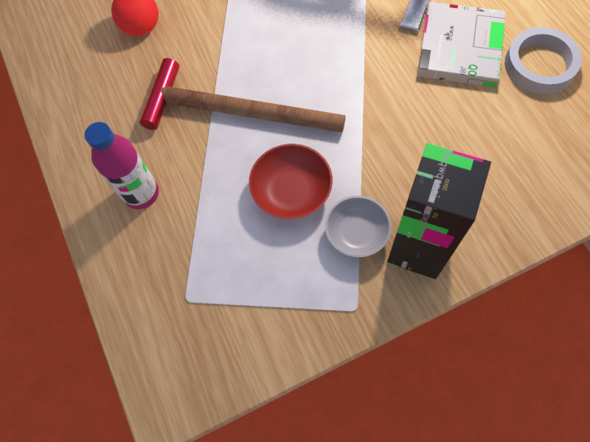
As far as I can tell, the bowl at pixel (358, 226) is 73.9 cm from the camera.
The range from the camera to the bottle at pixel (121, 166) is 66.7 cm.
The estimated depth of the box at pixel (462, 44) from the camera is 82.4 cm.
Of the surface at (244, 104) and the surface at (484, 344), the shallower in depth is the surface at (244, 104).
The distance separating the bottle at pixel (121, 166) and the surface at (244, 104) is roughly 21.3 cm.
The image puts the surface at (217, 99) at a depth of 80.1 cm.
